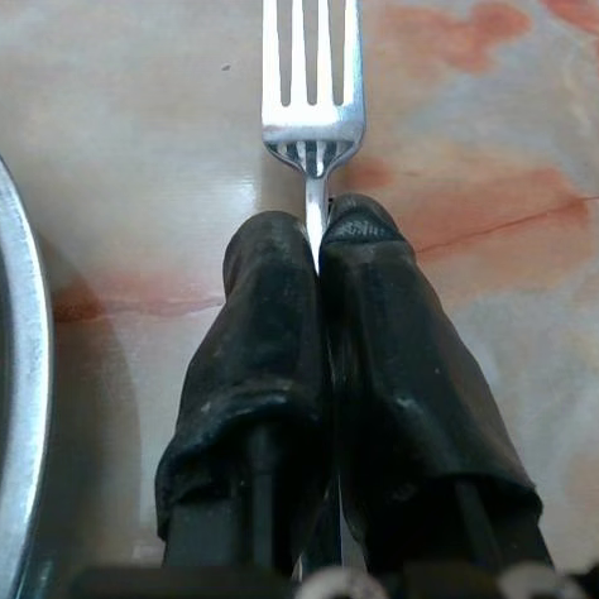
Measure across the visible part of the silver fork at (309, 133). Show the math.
Real size ≈ 2.4 cm
Edges: (263, 133), (363, 133)
Size in pixels = 363 - 263 = 100 px
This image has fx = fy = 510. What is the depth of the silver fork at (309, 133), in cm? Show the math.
Distance from the camera = focal length · real size / size in pixels = 510 · 2.4 / 100 = 12.2 cm
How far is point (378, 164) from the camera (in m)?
0.134
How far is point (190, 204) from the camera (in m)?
0.126
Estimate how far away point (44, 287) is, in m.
0.088
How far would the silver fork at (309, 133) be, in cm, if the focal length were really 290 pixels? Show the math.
Distance from the camera = focal length · real size / size in pixels = 290 · 2.4 / 100 = 7.0 cm
